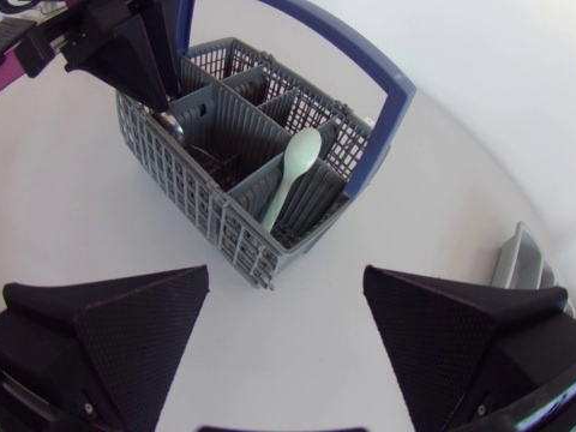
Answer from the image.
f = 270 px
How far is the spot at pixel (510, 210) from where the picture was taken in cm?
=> 44.4 centimeters
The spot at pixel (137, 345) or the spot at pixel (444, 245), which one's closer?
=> the spot at pixel (137, 345)
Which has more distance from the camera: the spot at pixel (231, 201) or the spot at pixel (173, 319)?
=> the spot at pixel (231, 201)
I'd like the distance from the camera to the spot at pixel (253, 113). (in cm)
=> 22.5 centimeters
